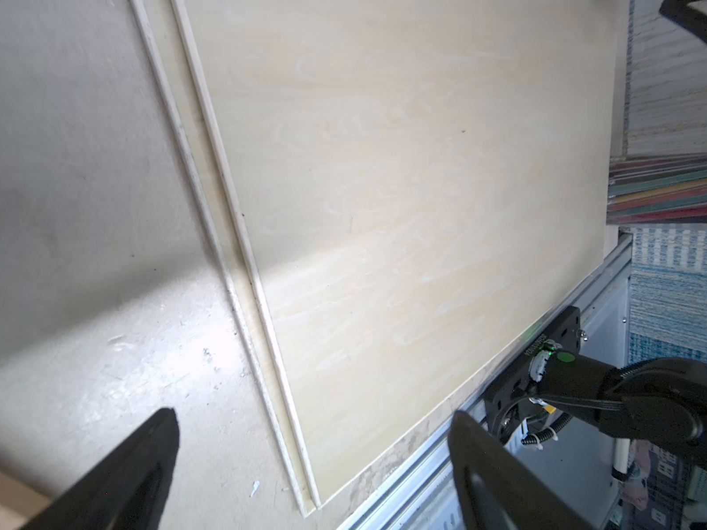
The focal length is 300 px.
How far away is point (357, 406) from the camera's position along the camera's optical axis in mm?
217

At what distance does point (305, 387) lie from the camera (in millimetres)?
186

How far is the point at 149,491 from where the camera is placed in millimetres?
73

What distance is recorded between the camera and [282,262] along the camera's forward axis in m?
0.163

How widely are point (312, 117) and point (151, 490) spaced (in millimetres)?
161

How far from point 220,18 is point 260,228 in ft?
0.302

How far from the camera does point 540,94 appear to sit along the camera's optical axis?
11.94 inches

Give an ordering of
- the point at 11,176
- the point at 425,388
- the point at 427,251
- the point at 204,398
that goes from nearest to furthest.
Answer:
1. the point at 11,176
2. the point at 204,398
3. the point at 427,251
4. the point at 425,388

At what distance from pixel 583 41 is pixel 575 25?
23 mm

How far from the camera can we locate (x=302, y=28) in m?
0.150

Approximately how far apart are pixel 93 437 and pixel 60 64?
151 mm

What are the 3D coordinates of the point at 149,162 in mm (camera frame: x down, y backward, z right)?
(-43, -122, -93)

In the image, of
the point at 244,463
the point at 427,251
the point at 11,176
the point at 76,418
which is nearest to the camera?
the point at 11,176

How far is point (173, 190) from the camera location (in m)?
0.130

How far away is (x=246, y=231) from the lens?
14.5 cm

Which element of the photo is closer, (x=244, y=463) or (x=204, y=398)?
(x=204, y=398)

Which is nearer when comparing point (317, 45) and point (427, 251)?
point (317, 45)

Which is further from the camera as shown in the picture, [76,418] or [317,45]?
[317,45]

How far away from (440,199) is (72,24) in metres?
0.225

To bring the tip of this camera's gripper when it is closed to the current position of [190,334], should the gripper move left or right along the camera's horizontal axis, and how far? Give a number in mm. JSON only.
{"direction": "left", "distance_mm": 72}

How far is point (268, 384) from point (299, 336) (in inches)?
1.23

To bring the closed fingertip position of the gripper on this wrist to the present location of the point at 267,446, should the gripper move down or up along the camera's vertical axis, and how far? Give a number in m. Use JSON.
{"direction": "down", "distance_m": 0.058}

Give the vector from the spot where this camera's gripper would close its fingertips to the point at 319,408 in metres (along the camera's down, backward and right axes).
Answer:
(0.040, -0.100, -0.011)

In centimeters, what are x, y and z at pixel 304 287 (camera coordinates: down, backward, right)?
(1.2, -17.4, -3.0)

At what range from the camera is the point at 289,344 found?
174 mm

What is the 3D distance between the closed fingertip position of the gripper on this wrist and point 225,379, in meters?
0.088

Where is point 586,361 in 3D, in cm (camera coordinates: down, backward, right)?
(9.5, -34.9, 24.2)
